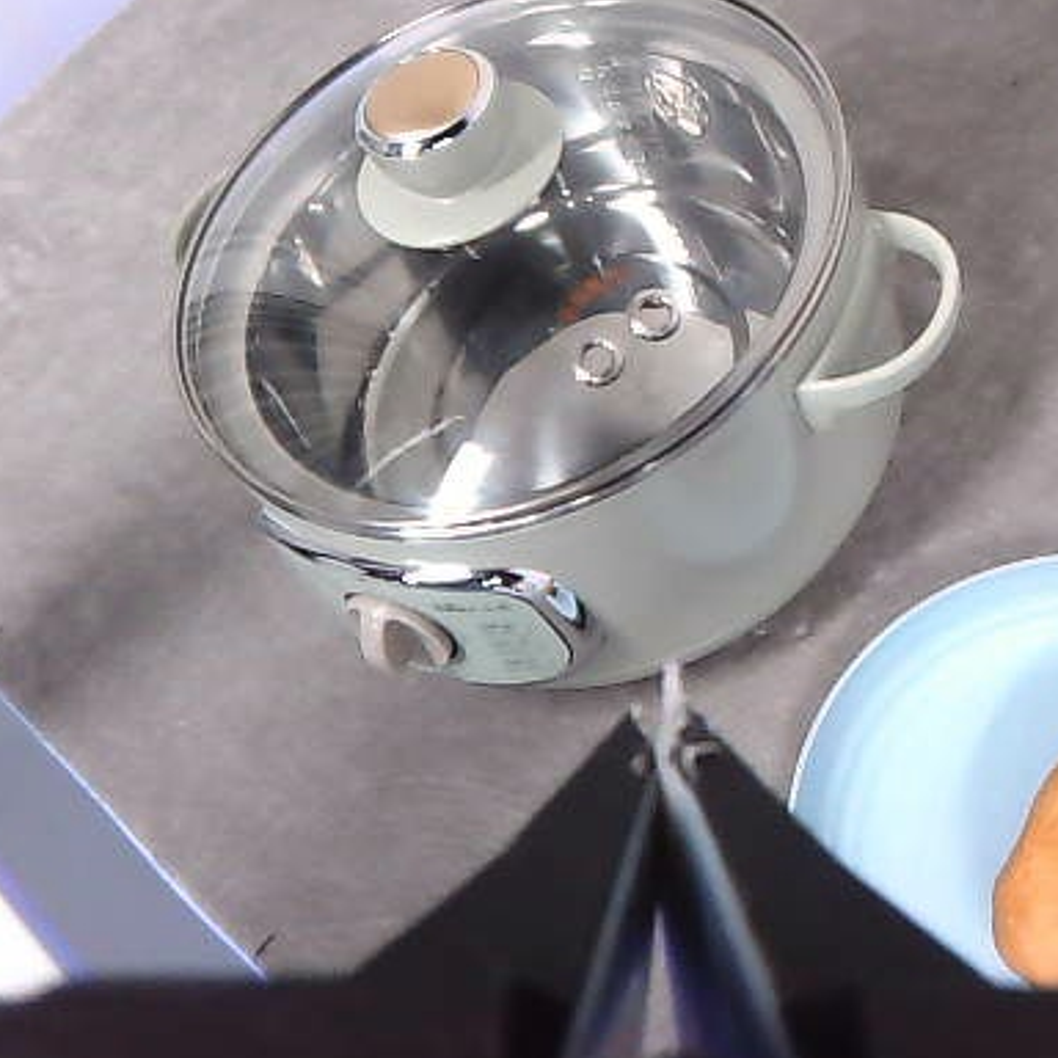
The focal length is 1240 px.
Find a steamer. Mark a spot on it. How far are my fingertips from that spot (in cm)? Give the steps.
Where the fingertips would meet: pixel (662, 739), depth ≈ 13.4 cm
Steamer: pixel (588, 533), depth ≈ 36.8 cm
Forward = object depth - fingertip depth = 36.8 - 13.4 = 23.4 cm
Right of the fingertips ≈ -2.2 cm
Down from the fingertips ≈ -1.6 cm
Distance = sqrt(forward^2 + right^2 + down^2) = sqrt(23.4^2 + (-2.2)^2 + (-1.6)^2) = 23.6 cm
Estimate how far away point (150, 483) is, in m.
0.60
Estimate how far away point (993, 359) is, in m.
0.50
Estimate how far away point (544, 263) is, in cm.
52.3
